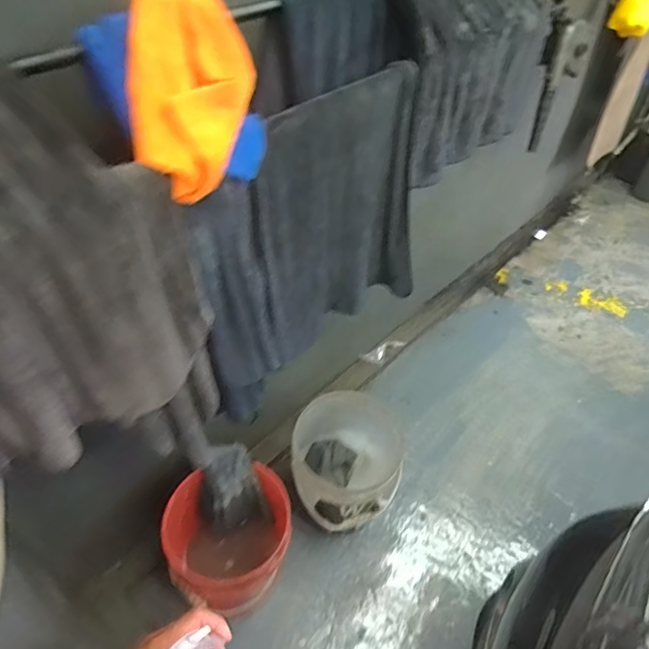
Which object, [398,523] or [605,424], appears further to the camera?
[605,424]

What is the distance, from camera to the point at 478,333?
2.355 metres

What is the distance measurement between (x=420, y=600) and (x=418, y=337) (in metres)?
1.106

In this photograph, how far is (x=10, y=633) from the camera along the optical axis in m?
0.762

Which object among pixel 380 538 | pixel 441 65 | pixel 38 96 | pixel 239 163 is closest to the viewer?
pixel 38 96

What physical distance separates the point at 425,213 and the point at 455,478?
98.0 centimetres

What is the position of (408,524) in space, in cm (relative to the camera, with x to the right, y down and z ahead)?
(28.7, 68.2, 166.6)

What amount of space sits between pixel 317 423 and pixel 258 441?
0.250 m

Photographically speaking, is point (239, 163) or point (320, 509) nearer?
point (239, 163)

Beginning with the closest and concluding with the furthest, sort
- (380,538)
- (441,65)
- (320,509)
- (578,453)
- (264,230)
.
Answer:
1. (264,230)
2. (441,65)
3. (320,509)
4. (380,538)
5. (578,453)

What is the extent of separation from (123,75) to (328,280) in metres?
0.545

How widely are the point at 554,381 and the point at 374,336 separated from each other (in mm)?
846

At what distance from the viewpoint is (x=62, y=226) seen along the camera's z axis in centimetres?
50.6

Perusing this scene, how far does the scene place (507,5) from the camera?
1018 mm

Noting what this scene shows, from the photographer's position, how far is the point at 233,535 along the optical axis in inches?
57.50

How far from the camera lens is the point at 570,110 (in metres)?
2.378

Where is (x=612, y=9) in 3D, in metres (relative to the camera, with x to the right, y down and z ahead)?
(1.158, -1.265, 1.957)

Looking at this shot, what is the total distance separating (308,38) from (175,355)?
540mm

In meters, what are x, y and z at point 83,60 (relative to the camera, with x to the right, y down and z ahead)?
(-0.267, -0.292, 0.539)

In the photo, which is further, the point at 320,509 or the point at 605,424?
the point at 605,424

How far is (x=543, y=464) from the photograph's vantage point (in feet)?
6.178

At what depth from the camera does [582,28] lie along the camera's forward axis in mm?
1556

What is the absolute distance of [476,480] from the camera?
5.931ft
